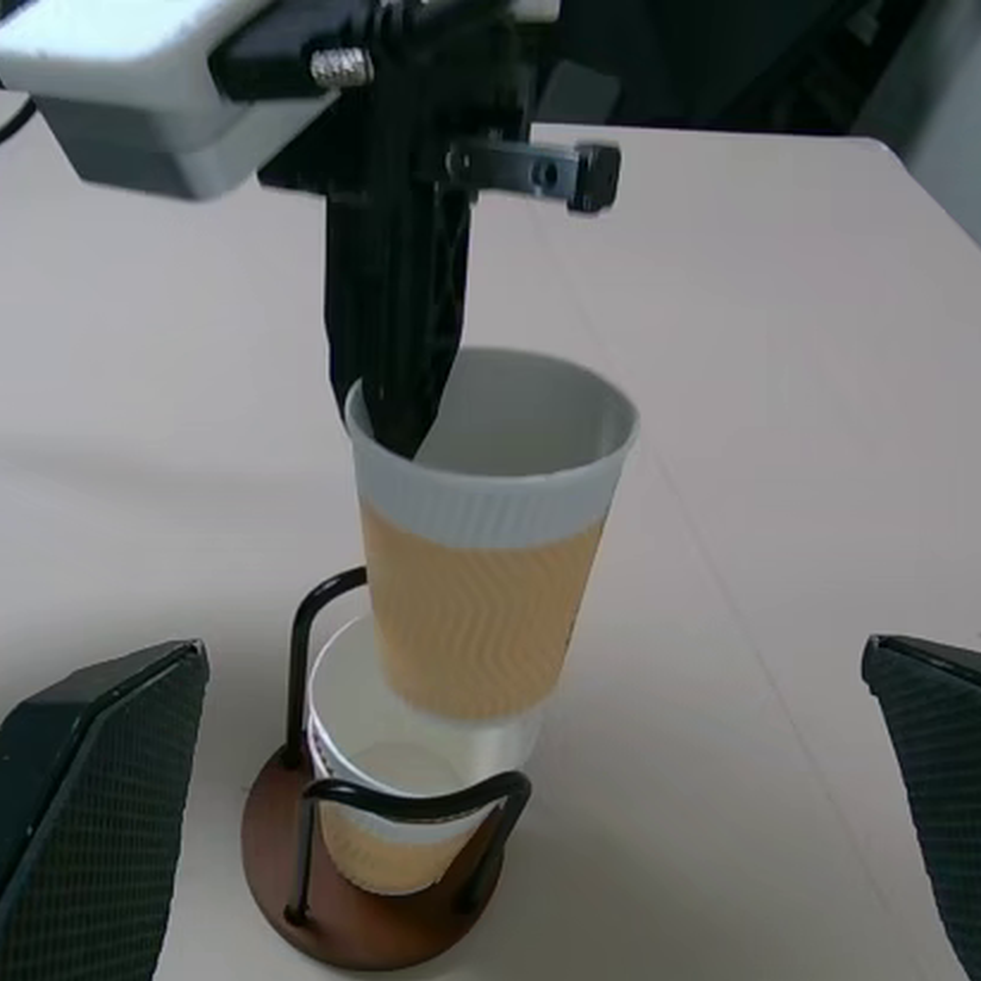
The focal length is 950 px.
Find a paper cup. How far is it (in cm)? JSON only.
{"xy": [484, 529], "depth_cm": 21.4}
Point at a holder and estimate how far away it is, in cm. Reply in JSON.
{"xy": [346, 927], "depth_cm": 34.2}
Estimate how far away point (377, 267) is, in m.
0.211
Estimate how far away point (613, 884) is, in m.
0.371
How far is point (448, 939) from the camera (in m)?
0.345
